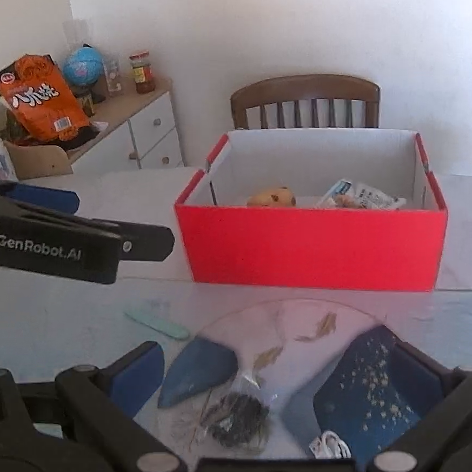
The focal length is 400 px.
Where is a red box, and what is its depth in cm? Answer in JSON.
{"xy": [234, 243], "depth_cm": 42.2}
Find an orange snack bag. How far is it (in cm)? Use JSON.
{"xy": [33, 87], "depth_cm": 69.3}
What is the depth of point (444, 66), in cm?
107.1
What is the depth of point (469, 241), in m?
0.491
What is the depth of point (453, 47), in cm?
102.9
